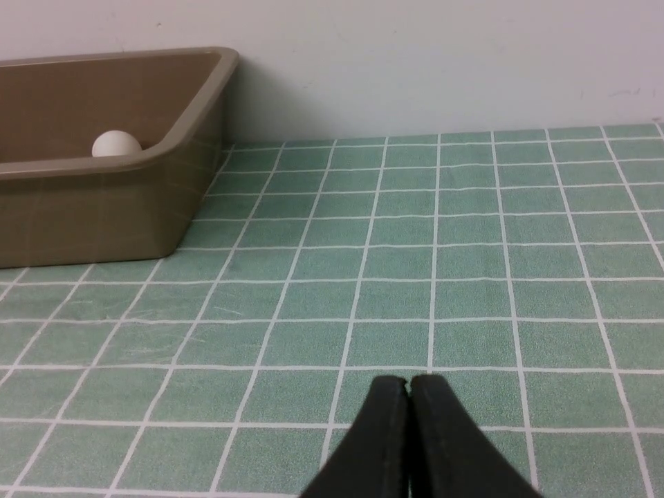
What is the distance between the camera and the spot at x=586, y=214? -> It's 43.9 cm away.
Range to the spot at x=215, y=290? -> Somewhere near 42.1 cm.
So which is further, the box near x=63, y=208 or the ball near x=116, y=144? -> The ball lies farther out.
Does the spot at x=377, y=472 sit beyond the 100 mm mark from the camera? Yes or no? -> no
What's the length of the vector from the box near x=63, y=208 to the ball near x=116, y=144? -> approx 15.3 cm
